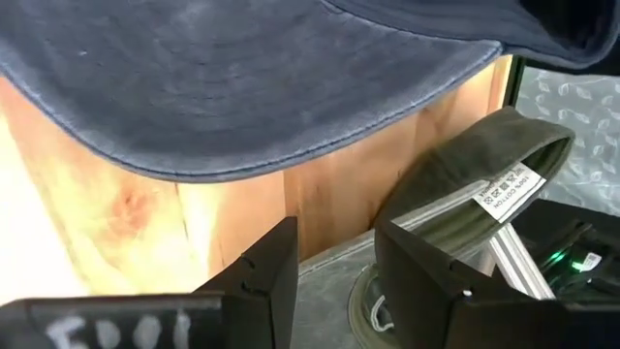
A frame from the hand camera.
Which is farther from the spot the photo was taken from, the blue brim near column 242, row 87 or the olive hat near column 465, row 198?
The olive hat is the more distant one.

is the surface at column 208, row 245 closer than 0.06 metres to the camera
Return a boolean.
False

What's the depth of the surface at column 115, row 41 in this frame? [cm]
7.9 centimetres, roughly.

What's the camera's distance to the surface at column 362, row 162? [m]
0.172 metres.

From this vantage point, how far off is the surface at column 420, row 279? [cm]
It's about 7.2 centimetres away.

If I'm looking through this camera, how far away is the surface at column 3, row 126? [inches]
The surface at column 3, row 126 sits about 3.4 inches away.

